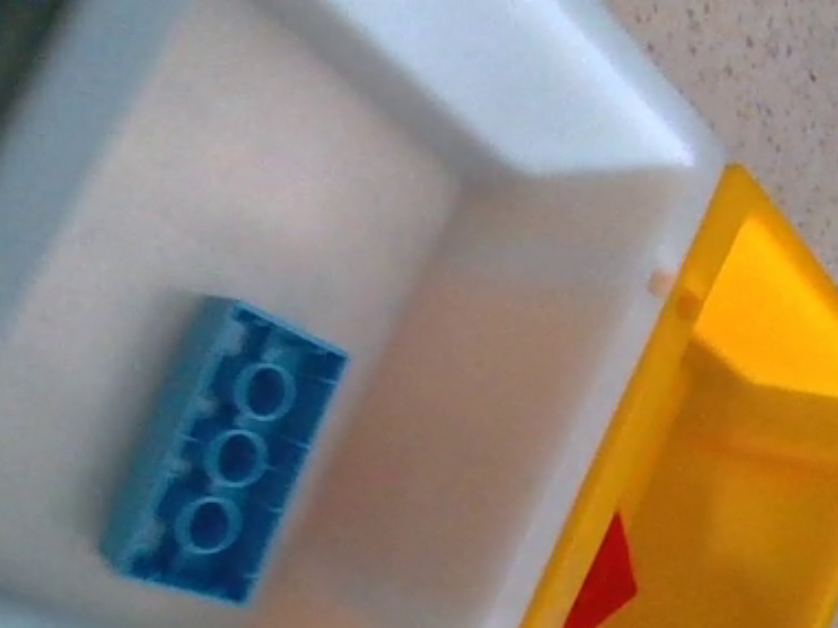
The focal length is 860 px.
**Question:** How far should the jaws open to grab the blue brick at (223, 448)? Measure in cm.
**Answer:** Around 3 centimeters.

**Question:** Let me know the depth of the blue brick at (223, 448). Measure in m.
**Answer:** Around 0.19 meters.

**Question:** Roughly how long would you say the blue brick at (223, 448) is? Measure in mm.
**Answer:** Around 63 millimeters.

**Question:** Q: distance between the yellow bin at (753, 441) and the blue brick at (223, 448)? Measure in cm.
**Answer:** Around 18 centimeters.

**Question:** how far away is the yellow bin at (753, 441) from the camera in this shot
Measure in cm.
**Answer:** Around 28 centimeters.

